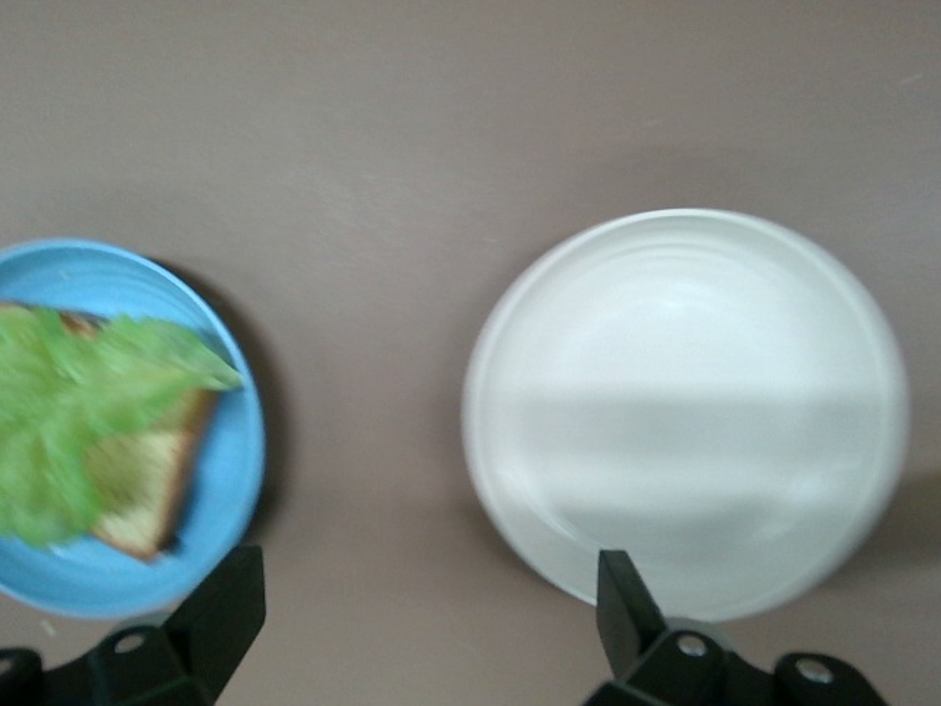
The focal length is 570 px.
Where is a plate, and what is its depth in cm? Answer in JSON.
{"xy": [687, 390], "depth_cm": 27.7}
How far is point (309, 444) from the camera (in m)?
0.305
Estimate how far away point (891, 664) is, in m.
0.286
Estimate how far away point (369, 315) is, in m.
0.297
